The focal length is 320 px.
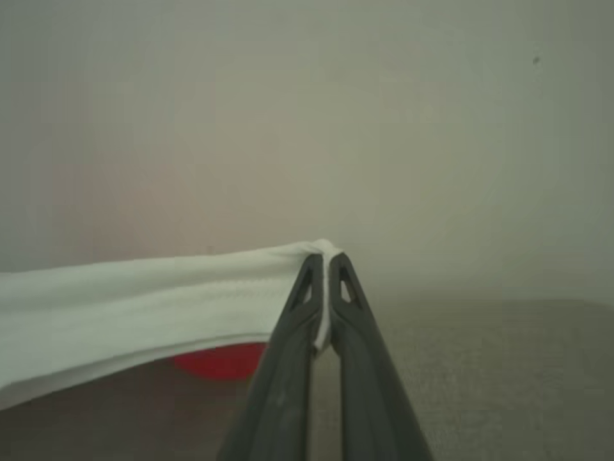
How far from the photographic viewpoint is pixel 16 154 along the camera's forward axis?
1.250 ft

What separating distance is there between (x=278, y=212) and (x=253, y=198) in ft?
0.114

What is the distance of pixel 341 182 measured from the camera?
37.2cm

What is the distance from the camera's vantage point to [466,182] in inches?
14.13

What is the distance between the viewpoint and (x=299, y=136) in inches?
13.83

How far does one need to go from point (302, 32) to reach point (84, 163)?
0.943ft

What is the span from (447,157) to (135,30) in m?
0.346

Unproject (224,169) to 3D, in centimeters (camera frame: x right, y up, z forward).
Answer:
(-9.5, 7.0, 37.5)

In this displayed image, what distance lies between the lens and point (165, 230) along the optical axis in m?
0.417

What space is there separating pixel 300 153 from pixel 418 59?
15.7 cm

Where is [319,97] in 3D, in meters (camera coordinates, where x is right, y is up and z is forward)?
(0.013, 0.141, 0.331)

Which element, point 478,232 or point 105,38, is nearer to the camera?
point 105,38

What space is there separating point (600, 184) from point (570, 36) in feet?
0.603

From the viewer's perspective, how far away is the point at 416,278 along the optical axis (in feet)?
1.399

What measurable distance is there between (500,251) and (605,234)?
0.144m

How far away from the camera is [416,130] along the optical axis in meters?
0.339

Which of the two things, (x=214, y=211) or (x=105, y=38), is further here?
(x=214, y=211)

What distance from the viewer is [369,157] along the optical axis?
0.355 m

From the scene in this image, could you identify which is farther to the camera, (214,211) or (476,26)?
(214,211)

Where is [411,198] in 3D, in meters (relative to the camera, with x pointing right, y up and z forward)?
(0.128, 0.039, 0.374)

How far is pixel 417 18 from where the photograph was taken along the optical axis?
29.0cm
